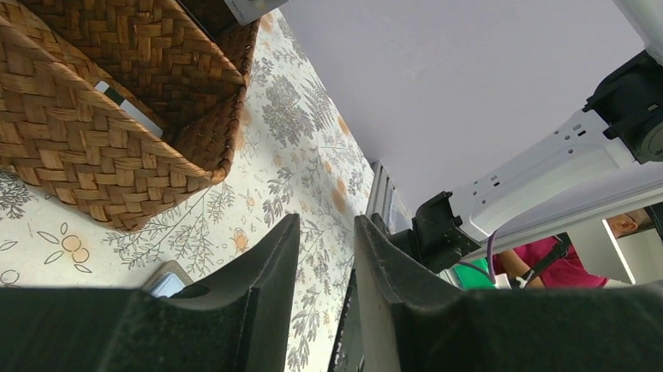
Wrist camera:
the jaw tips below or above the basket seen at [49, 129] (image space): below
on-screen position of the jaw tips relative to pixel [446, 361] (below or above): above
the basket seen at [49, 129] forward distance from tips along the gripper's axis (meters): 0.04
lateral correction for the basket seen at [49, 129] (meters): left by 0.12
